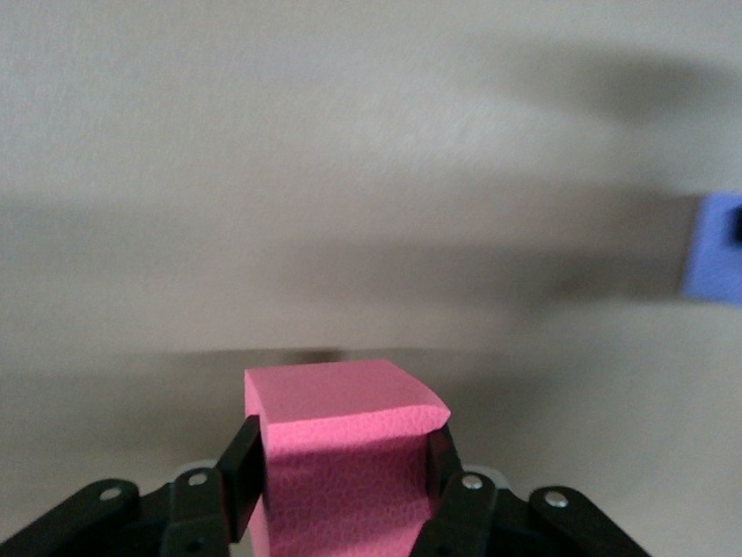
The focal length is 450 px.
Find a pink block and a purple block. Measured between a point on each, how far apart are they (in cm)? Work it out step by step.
Pink block: at (346, 426), depth ≈ 13.0 cm
Purple block: at (712, 273), depth ≈ 26.7 cm
Offset in the image plane ≈ 21.6 cm
Depth offset = 26.7 − 13.0 = 13.7 cm
Straight-line distance = √(offset in the image plane² + depth offset²) = √(21.6² + 13.7²) = 25.6 cm
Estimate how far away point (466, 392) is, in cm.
24.2
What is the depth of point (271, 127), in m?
0.189
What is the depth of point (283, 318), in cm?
20.8
